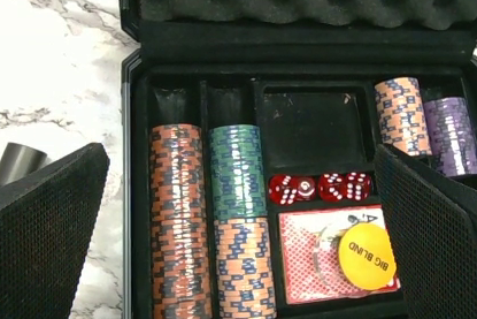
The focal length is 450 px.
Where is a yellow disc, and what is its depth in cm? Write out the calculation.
Pixel: (364, 249)
Edge pixels: (357, 225), (374, 289)
Span in the image = sqrt((374 - 357)^2 + (289 - 225)^2) = 66 px
True span ≈ 4.7 cm
Depth = focal length * true span / span in the image = 450 * 4.7 / 66 = 32.0 cm
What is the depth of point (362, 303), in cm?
33.4
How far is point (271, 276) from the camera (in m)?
0.317
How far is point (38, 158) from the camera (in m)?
0.319
